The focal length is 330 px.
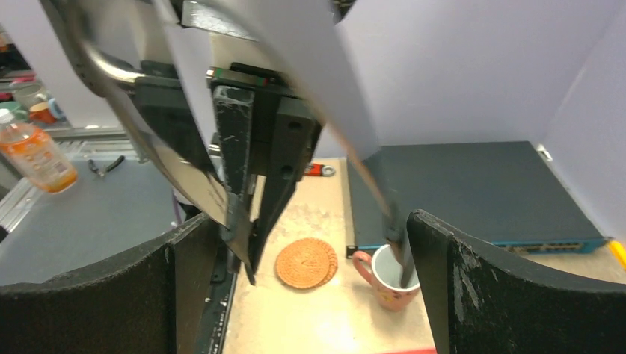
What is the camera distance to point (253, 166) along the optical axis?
0.676 feet

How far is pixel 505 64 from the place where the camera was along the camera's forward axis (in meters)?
0.700

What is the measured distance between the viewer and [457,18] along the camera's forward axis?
0.639m

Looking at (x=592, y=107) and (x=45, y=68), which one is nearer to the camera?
(x=592, y=107)

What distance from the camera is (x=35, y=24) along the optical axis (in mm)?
792

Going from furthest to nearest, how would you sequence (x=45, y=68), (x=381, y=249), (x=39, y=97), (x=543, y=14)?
(x=39, y=97)
(x=45, y=68)
(x=543, y=14)
(x=381, y=249)

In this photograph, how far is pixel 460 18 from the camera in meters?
0.639

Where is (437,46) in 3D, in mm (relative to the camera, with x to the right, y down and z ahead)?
(261, -273, 679)

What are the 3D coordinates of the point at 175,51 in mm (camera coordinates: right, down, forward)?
(-293, -266, 696)

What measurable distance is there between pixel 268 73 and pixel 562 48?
76.7 cm

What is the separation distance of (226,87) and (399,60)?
0.608m

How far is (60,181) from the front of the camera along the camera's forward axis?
0.757 m

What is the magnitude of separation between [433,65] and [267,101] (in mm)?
632

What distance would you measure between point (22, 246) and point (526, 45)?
1128 millimetres

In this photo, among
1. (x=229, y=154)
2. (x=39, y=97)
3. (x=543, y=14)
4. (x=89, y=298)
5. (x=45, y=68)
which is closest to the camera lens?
(x=89, y=298)

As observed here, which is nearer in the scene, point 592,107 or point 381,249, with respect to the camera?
point 381,249

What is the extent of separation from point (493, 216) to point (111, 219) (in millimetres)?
792

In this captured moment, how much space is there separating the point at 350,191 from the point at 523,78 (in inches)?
18.54

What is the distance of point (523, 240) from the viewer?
57.2cm

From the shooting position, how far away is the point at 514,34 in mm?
657

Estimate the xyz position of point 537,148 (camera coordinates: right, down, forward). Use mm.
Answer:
(587, -75, 836)

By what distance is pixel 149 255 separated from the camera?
0.298 ft

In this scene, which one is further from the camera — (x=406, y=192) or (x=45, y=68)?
(x=45, y=68)
